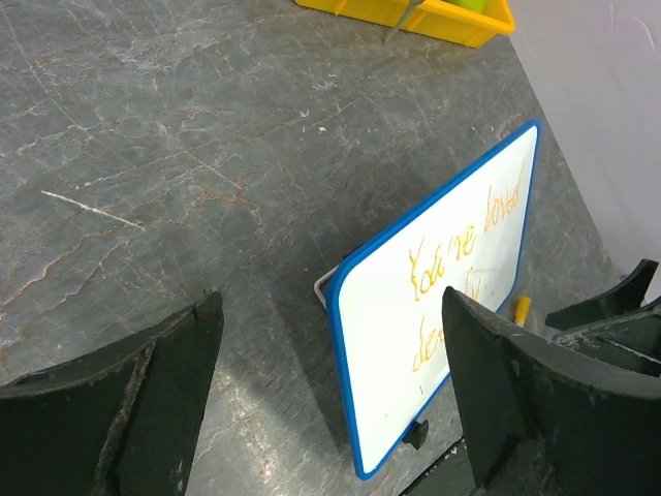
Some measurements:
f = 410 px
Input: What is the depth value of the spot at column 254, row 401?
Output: About 31.4 centimetres
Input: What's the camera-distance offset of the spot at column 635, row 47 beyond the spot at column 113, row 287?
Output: About 33.7 centimetres
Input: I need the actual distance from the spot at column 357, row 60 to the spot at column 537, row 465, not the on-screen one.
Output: About 48.8 centimetres
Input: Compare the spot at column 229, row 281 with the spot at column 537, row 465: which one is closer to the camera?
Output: The spot at column 537, row 465
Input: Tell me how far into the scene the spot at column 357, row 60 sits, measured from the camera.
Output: About 48.8 centimetres
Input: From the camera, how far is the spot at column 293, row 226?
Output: About 37.6 centimetres
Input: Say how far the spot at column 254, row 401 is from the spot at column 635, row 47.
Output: About 74.6 centimetres
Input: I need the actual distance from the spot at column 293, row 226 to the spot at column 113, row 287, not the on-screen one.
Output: About 15.7 centimetres
